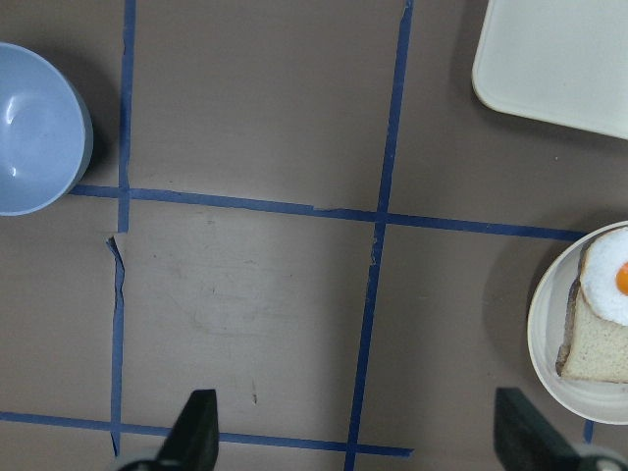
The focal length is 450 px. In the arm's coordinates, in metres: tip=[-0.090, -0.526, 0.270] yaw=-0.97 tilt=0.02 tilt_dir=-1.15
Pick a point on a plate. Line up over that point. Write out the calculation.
Plate: pixel (596, 401)
Going straight down, the gripper lands at: (326, 264)
Gap right in the image ≈ 0.262 m
Gap up in the image ≈ -0.142 m
Image right, in the arm's axes = (cos(yaw), sin(yaw)) = (cos(-0.97), sin(-0.97)) = (0.565, -0.825)
Image up, in the arm's axes = (-sin(yaw), cos(yaw)) = (0.825, 0.565)
Move = gap right × image right + gap up × image up = 0.262 × (0.565, -0.825) + (-0.142) × (0.825, 0.565) = (0.031, -0.296) m
New position = tip + move = (-0.090, -0.526) + (0.031, -0.296) = (-0.059, -0.822) m
Distance to move = √(0.031² + (-0.296)²) = 0.298 m
Lined up before the move (within 0.02 m)? 0.298 ≥ 0.02, so no
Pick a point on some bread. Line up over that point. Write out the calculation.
Bread: pixel (594, 348)
Going straight down, the gripper lands at: (326, 264)
Gap right in the image ≈ 0.250 m
Gap up in the image ≈ -0.084 m
Image right, in the arm's axes = (cos(yaw), sin(yaw)) = (cos(-0.97), sin(-0.97)) = (0.565, -0.825)
Image up, in the arm's axes = (-sin(yaw), cos(yaw)) = (0.825, 0.565)
Move = gap right × image right + gap up × image up = 0.250 × (0.565, -0.825) + (-0.084) × (0.825, 0.565) = (0.072, -0.254) m
New position = tip + move = (-0.090, -0.526) + (0.072, -0.254) = (-0.018, -0.780) m
Distance to move = √(0.072² + (-0.254)²) = 0.264 m
Lined up before the move (within 0.02 m)? 0.264 ≥ 0.02, so no
